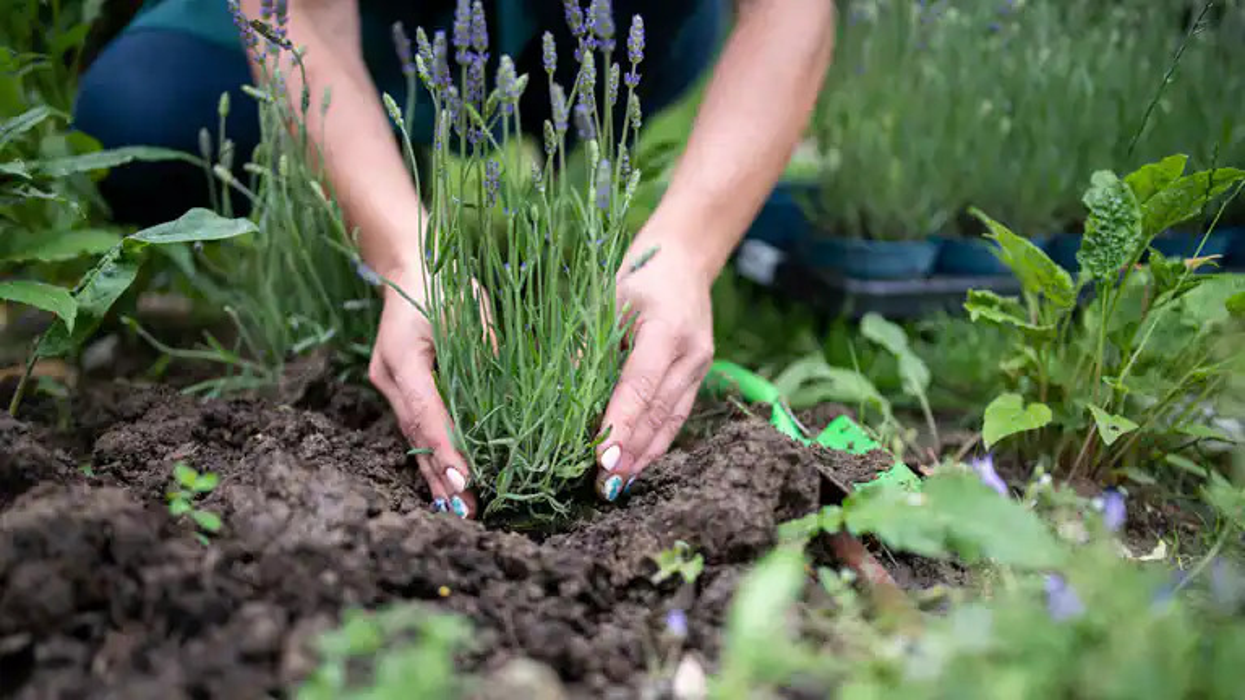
1. Of the two, the blue plant pot at (876,258) and the leafy green plant at (1120,334), which one is farther back?
the blue plant pot
2. Of the two, point (851,36) and the green plastic garden tool, which one is farther back?
point (851,36)
3. Of the two, point (791,13) and point (448,425), which one is farther back?
point (791,13)
4. Find the depth of point (871,70). No need to be exact.
1399 millimetres
5. dist the leafy green plant at (1120,334) to the green plastic garden tool at (791,428)? No need to be exact.
246 millimetres
